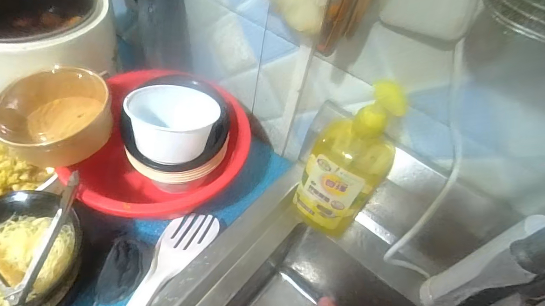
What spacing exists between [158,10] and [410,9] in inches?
17.89

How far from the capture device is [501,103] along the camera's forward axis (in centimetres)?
39.0

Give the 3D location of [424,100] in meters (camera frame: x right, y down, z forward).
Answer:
(0.192, -0.068, 0.446)

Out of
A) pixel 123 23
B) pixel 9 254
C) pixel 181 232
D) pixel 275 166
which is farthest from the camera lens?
pixel 123 23

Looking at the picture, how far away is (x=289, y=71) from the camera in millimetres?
547

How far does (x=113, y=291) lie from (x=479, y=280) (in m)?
0.424

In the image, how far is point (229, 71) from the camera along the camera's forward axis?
0.655 metres

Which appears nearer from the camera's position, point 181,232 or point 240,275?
point 240,275

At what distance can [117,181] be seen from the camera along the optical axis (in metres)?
0.579

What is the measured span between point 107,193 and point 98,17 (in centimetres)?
30.9

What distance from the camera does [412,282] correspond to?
1.710ft

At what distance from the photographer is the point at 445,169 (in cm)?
48.1

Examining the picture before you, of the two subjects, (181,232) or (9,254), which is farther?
(181,232)

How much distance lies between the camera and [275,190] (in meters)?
0.581

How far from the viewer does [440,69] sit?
1.343ft

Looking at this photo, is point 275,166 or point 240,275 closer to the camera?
point 240,275

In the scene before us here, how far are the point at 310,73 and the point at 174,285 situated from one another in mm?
374

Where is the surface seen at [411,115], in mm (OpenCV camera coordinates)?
(186, -52, 470)

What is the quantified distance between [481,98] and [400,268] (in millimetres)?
273

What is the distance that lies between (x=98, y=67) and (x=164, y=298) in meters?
0.400

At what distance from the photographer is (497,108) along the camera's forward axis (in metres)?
0.396

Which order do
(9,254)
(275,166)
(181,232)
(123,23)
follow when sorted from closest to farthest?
1. (9,254)
2. (181,232)
3. (275,166)
4. (123,23)

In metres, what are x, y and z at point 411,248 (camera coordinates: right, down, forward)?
(0.212, 0.147, 0.542)
